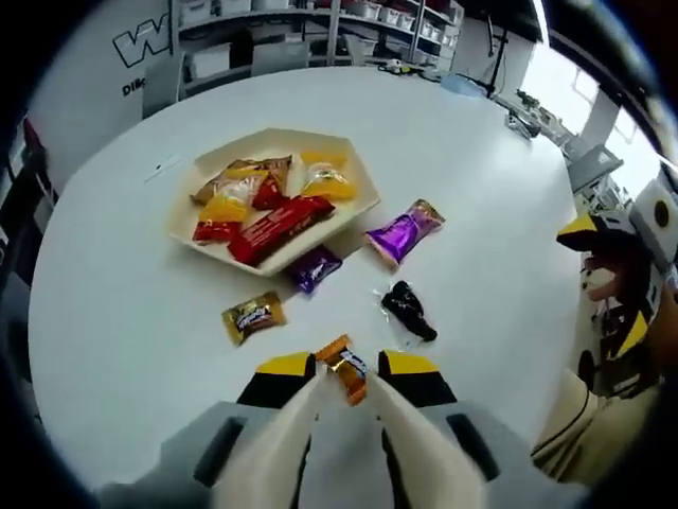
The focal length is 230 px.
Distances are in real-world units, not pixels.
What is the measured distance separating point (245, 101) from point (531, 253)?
65.8 centimetres

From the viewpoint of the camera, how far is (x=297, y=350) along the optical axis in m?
0.138

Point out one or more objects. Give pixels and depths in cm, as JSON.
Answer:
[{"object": "black wrapper", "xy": [408, 310], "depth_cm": 15.2}, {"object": "gold candy", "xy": [253, 316], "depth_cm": 14.1}, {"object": "orange-wrapped candy", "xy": [346, 371], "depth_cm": 13.1}, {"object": "large purple packet", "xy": [405, 231], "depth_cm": 18.7}, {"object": "small purple candy", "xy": [316, 267], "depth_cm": 16.6}, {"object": "round white table", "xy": [477, 138], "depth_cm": 40.5}]

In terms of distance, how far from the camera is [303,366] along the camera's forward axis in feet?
0.289

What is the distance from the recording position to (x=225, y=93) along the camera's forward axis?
0.501 m

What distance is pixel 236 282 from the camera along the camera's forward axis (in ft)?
0.531

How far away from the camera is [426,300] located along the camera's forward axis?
0.549 ft

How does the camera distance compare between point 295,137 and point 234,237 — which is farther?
point 295,137

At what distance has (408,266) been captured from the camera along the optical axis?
184 millimetres

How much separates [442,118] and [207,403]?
0.655m

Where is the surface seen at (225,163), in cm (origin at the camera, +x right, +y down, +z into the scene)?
(-14.5, -11.1, 23.0)

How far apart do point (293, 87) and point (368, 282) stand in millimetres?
625

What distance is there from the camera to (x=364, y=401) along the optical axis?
12.3 centimetres

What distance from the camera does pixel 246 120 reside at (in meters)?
0.344

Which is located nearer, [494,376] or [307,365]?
[307,365]

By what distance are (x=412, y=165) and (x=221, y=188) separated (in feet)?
0.776

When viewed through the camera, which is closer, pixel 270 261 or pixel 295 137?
pixel 270 261

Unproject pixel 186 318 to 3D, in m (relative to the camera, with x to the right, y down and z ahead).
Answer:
(-0.123, 0.050, 0.139)
